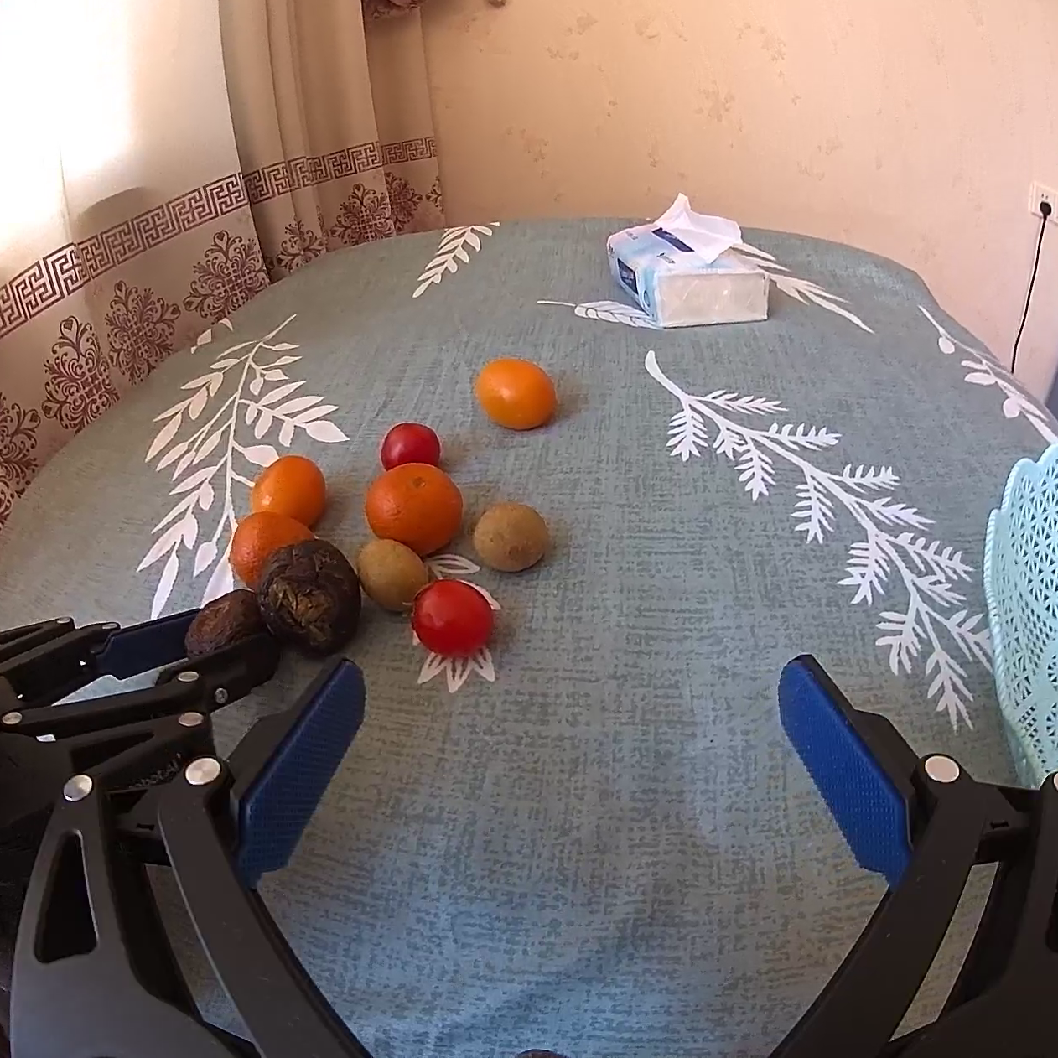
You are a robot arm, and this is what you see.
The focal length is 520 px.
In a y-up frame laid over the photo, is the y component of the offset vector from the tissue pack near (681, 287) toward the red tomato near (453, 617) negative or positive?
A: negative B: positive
A
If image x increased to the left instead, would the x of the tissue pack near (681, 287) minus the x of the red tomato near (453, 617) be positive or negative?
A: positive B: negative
B
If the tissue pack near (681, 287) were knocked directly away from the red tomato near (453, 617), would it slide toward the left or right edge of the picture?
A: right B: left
A
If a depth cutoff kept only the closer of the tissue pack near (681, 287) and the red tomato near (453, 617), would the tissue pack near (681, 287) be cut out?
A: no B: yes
B
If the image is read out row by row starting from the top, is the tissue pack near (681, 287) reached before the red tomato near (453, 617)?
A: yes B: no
A
